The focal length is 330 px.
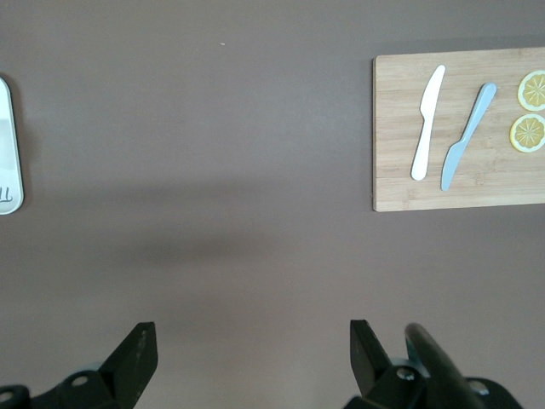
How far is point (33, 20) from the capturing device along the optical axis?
1.588ft

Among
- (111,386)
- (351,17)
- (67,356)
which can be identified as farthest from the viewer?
(67,356)

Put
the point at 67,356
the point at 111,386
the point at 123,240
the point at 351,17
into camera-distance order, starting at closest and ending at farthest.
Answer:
the point at 111,386, the point at 351,17, the point at 123,240, the point at 67,356

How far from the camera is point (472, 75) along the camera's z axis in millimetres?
493

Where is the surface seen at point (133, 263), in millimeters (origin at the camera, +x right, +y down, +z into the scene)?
(-238, 97, 553)

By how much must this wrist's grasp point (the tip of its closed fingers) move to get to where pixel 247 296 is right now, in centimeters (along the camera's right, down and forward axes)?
(-3.6, 9.6, 40.1)

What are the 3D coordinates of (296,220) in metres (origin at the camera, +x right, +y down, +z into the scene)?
(0.036, 0.024, 0.542)

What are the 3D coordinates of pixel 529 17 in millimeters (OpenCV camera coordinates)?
(380, -281, 490)

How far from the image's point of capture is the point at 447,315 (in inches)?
22.64

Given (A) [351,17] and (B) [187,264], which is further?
(B) [187,264]

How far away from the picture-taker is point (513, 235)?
0.550 meters

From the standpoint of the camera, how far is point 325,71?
1.643ft

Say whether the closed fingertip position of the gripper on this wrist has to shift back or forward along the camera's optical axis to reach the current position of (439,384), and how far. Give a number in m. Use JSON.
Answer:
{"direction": "back", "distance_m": 0.059}

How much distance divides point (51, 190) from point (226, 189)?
0.937 feet

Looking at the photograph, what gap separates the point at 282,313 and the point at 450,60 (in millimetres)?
483

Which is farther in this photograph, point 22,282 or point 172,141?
point 22,282

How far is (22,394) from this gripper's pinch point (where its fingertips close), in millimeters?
92

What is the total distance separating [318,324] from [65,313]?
17.37 inches

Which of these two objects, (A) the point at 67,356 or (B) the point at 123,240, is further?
(A) the point at 67,356

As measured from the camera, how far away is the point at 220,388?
59.6 cm

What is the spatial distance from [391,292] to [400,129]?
0.897 ft

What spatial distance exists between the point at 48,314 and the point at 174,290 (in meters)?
0.228

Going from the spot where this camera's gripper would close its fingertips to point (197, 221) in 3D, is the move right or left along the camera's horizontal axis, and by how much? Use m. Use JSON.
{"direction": "left", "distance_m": 0.115}

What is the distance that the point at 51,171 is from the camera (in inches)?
20.66

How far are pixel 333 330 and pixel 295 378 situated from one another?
117mm

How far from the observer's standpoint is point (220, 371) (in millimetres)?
590

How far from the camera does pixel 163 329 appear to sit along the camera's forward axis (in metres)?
0.575
